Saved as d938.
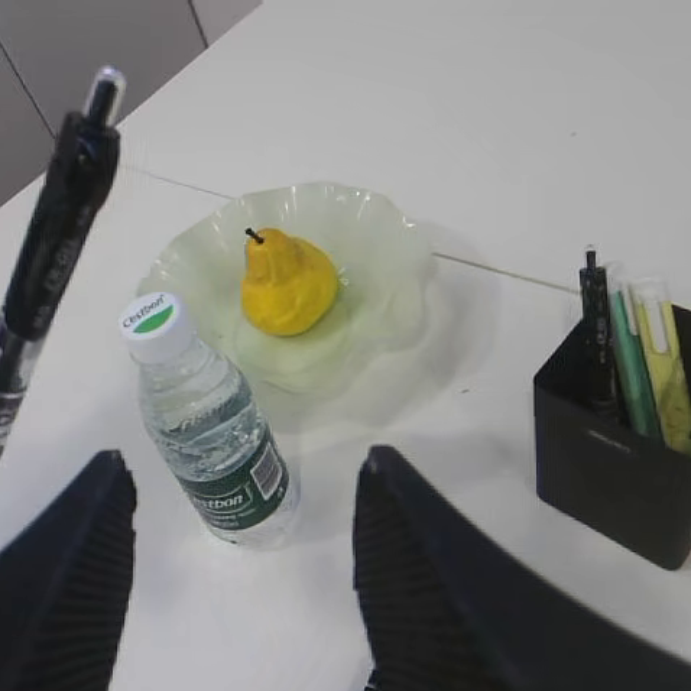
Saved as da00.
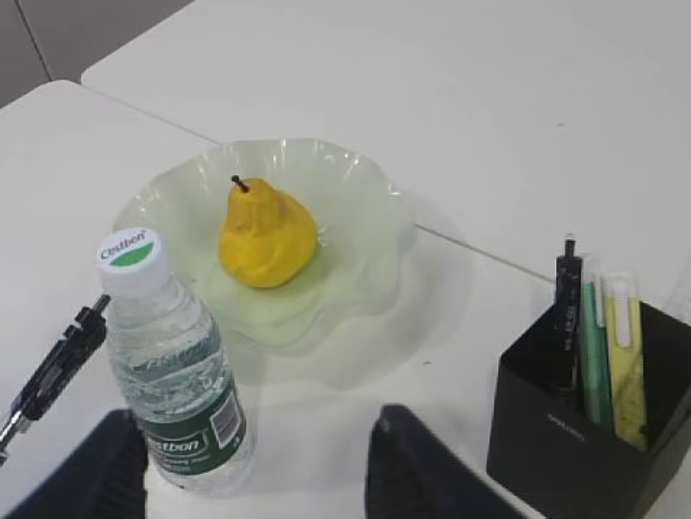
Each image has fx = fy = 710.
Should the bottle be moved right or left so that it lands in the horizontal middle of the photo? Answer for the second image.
right
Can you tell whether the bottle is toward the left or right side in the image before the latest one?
left
